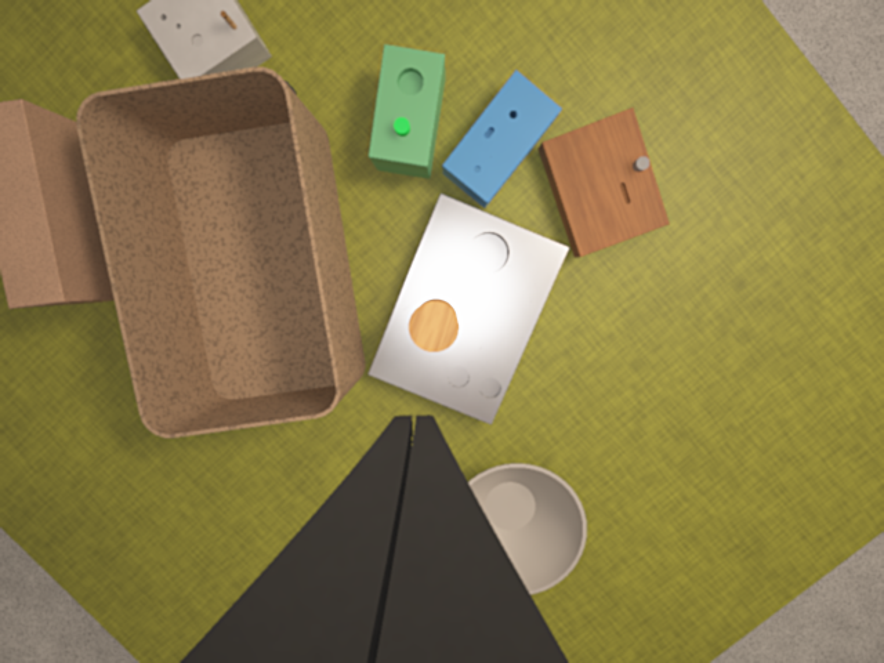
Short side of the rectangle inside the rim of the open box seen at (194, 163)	16.0 cm
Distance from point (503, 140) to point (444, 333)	18.8 cm
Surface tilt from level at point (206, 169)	0 deg
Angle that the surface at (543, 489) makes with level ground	48 deg
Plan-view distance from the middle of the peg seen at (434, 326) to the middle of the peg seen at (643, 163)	24.0 cm
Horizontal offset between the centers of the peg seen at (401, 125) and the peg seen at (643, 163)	22.0 cm
